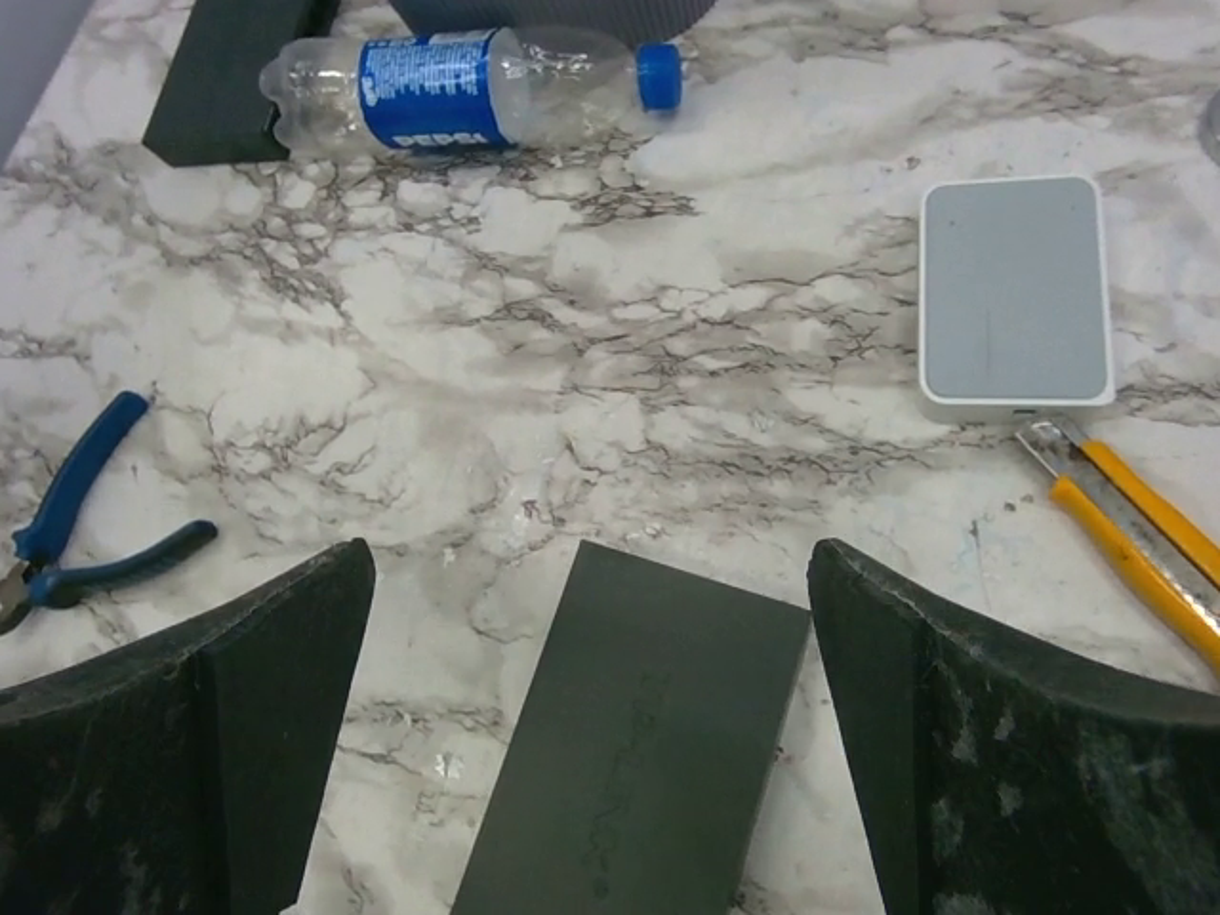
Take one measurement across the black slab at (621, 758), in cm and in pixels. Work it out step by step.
Real size ≈ 9.9 cm
Opposite edges: (516, 726), (760, 802)
Size in the image = √((760 − 516)² + (802 − 726)²) = 256 px
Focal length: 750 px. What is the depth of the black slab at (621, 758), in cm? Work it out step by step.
Distance from the camera = focal length × real size ÷ size in the image = 750 × 9.9 ÷ 256 = 29.0 cm
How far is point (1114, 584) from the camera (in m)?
0.279
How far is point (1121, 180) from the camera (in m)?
0.322
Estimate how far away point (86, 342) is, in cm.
47.9
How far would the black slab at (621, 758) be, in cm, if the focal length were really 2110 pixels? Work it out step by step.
Distance from the camera = focal length × real size ÷ size in the image = 2110 × 9.9 ÷ 256 = 81.6 cm
